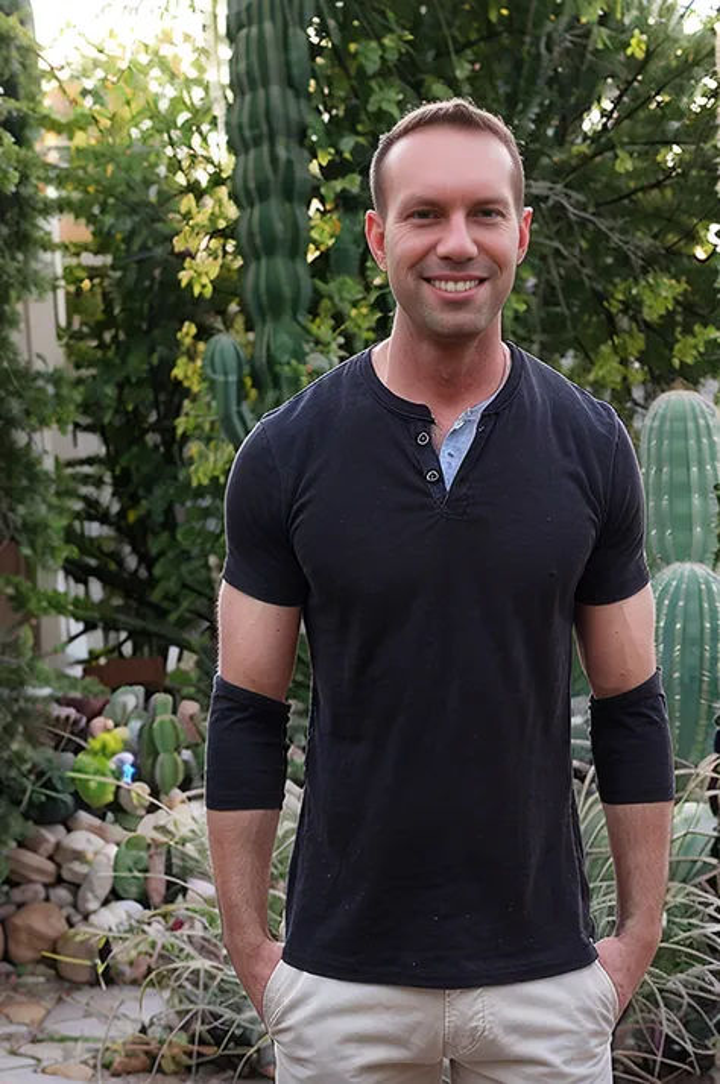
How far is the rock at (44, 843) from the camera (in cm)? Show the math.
Endpoints: (23, 836), (66, 836)
Actual span ≈ 14.2 cm
Span in pixels = 66 − 23 = 43 px
Focal length ≈ 1520 px
Distance from the camera = focal length × actual span / span in pixels = 1520 × 14.2 / 43 = 502.0 cm
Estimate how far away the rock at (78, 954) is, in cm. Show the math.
Endpoints: (79, 928), (79, 985)
Actual span ≈ 17.4 cm
Span in pixels = 985 − 928 = 57 px
Distance from the camera = focal length × actual span / span in pixels = 1520 × 17.4 / 57 = 464.0 cm
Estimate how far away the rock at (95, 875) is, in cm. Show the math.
Endpoints: (115, 845), (82, 916)
Actual span ≈ 24.9 cm
Span in pixels = √((115 − 82)² + (916 − 845)²) = 78 px
Distance from the camera = focal length × actual span / span in pixels = 1520 × 24.9 / 78 = 485.2 cm
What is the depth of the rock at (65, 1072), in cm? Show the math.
Endpoints: (42, 1068), (94, 1072)
Actual span ≈ 13.1 cm
Span in pixels = √((94 − 42)² + (1072 − 1068)²) = 52 px
Distance from the camera = focal length × actual span / span in pixels = 1520 × 13.1 / 52 = 382.9 cm
